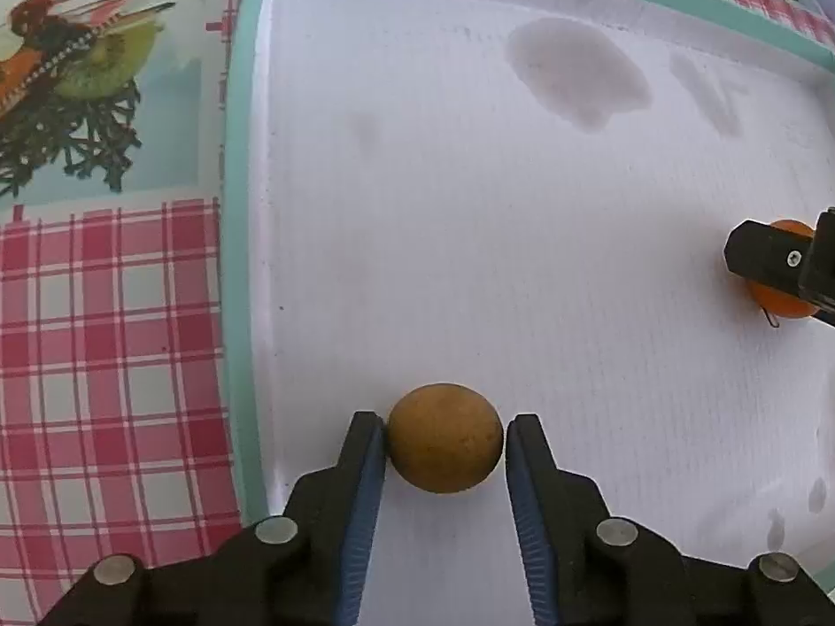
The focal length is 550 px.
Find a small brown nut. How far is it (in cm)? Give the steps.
Position in the image: (442, 430)
Edges: (445, 383), (445, 492)
Span in pixels = 492 - 383 = 109 px
Actual span: about 2.4 cm
Depth = focal length * actual span / span in pixels = 550 * 2.4 / 109 = 12.1 cm
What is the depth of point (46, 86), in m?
0.13
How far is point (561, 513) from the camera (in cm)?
8.4
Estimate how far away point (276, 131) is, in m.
0.14
